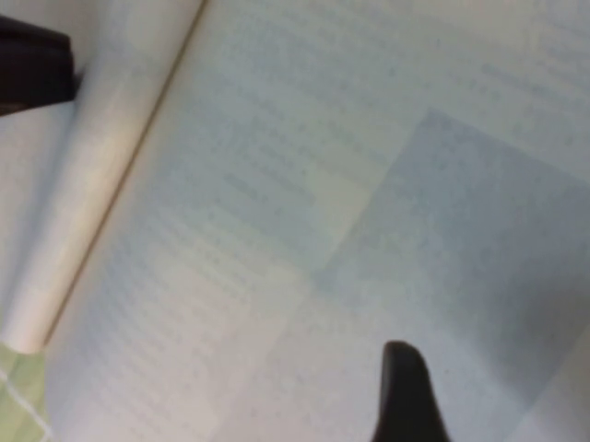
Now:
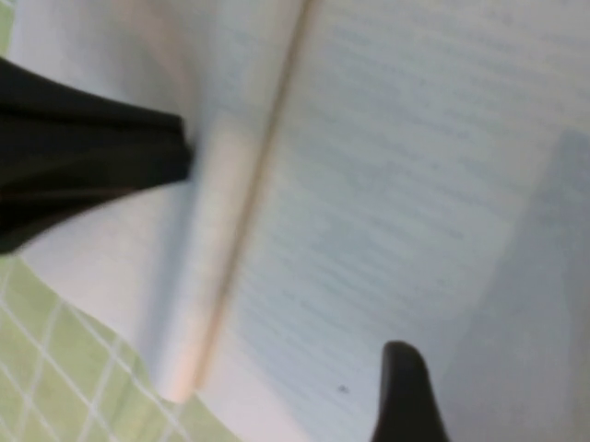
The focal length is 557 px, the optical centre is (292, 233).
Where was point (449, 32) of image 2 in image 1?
[367, 11]
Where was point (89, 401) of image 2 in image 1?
out of view
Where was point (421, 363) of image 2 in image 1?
on the gripper
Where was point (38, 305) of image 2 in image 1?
out of view
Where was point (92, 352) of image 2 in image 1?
out of view
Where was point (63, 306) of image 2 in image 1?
out of view
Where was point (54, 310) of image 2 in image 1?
out of view
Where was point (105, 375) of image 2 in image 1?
out of view
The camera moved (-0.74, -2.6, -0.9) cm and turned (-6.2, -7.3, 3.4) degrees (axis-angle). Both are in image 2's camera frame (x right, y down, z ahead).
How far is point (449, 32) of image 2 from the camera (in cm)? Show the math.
Same point in image 1: (367, 11)
Lens distortion: small
Without the rotation = (367, 11) rotated by (6.2, 7.3, -3.4) degrees = (431, -76)
Disparity in y = -76 - 32 = -108 px
Pixels from centre = -76 - 233 = -309 px
Depth = (focal length · move down - pixels from centre · move ahead) / disparity = (557 · (-2.6) - (-309) · (-0.9)) / (-108) = (-1448.2 - 278.1) / (-108) = -1726.3 / (-108) = 16.0 cm
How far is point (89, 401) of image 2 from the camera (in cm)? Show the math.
Same point in image 1: out of view, so can't triangulate
Depth ≈ 30.7 cm
